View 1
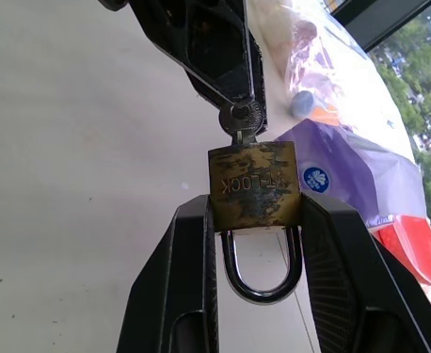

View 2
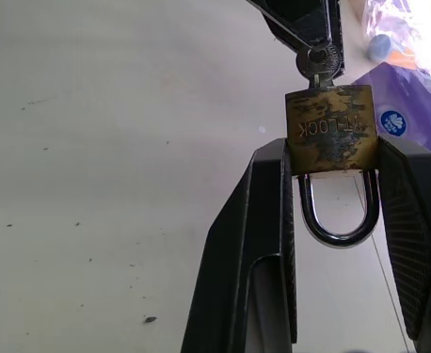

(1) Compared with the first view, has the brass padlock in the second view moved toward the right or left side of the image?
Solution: right
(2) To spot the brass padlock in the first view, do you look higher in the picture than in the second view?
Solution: no
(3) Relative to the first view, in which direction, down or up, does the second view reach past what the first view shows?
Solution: down
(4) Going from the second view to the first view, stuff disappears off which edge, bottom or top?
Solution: bottom
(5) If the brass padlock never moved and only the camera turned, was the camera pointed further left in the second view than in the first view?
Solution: yes
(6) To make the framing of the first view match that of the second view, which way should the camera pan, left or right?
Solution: left
